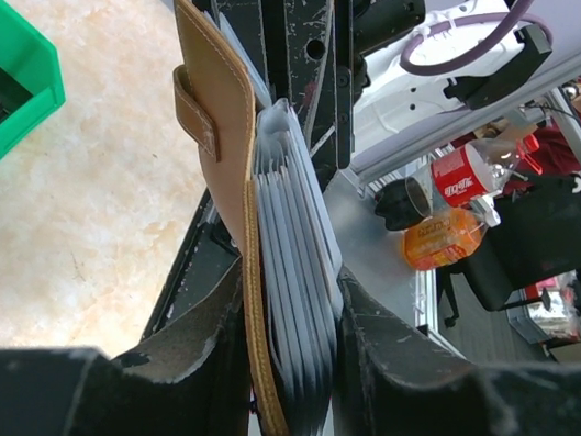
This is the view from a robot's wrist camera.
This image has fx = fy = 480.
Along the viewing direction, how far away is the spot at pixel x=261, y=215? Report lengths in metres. 0.114 m
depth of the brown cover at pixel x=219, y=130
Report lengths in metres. 0.141 m
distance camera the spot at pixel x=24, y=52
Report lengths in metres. 0.472 m
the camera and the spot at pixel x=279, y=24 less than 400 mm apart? yes
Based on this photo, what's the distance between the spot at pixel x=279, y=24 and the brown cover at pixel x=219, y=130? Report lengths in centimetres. 7.7 cm
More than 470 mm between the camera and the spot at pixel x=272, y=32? no
